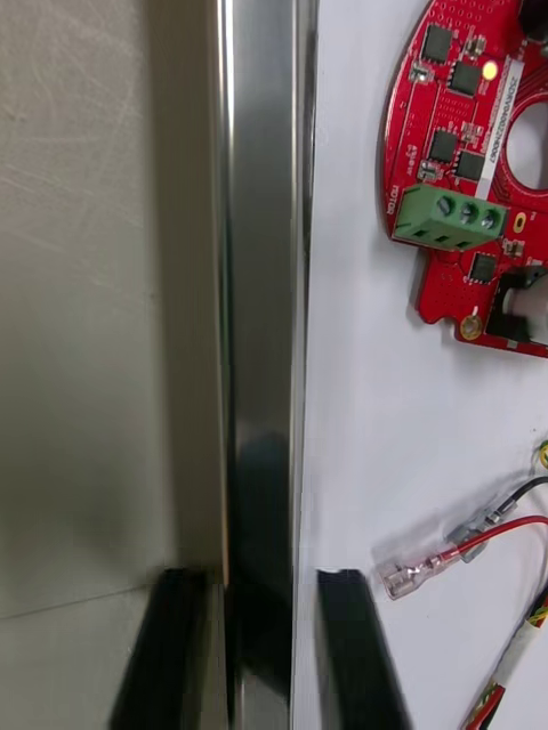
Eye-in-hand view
Please report the distance between the lens and the round red circuit board at (468,170). Use mm.
102 millimeters
Could you check which is nearer to the camera, pixel (134,367) or pixel (362,527)?
Pixel (134,367)
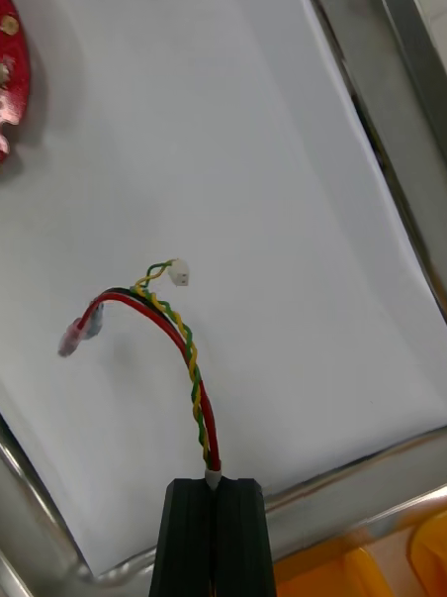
Please report the distance between the lens and pixel (424,86). Use mm.
139 millimeters
Could you check which is nearer to the camera, the metal tray at (416,119) or pixel (19,518)?
The metal tray at (416,119)
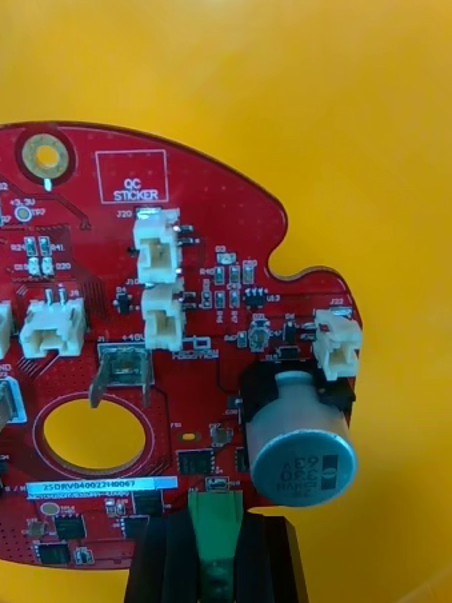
Please report the distance between the lens and pixel (407,191). Use mm.
141 millimeters
Could you check which is nearer to the camera, pixel (394,479) or pixel (156,14)?
Pixel (156,14)
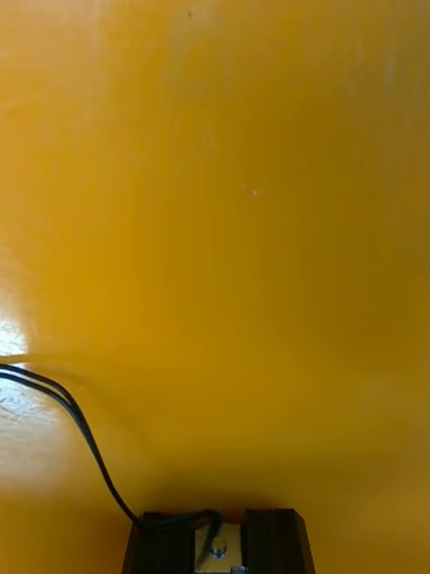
Please report the distance between the lens and pixel (374,285). Use mm.
76 millimeters
